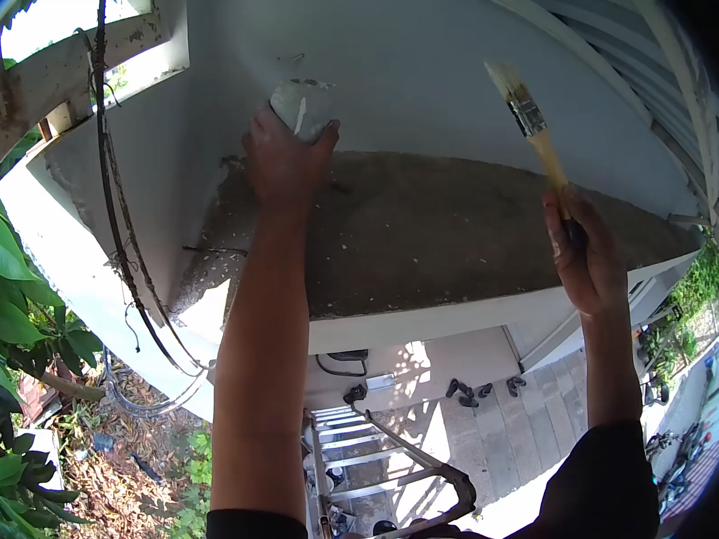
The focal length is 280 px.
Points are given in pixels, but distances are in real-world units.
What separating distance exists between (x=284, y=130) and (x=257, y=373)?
0.272 meters

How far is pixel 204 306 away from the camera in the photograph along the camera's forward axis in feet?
0.922

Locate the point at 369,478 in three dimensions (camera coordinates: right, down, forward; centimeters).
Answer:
(15.9, 214.8, 225.5)

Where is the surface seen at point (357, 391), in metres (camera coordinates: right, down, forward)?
(-0.003, 1.304, 2.752)

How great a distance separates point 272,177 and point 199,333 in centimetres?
19.5

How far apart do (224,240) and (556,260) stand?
403 millimetres

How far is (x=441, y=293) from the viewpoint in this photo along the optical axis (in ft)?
1.099

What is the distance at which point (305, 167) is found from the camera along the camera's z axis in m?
0.310

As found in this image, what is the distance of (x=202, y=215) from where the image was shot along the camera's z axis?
37.6 centimetres

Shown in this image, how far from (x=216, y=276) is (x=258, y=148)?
0.166 metres

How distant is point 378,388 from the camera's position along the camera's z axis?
113.40 inches

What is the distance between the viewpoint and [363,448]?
95.17 inches

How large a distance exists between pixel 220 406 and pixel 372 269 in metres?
0.236

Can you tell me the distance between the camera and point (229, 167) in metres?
0.482

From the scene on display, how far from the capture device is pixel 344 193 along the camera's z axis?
1.479ft

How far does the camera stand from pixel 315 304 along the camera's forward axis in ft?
0.998

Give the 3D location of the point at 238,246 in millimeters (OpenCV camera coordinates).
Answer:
(-164, -32, 349)

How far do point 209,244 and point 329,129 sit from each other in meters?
0.228
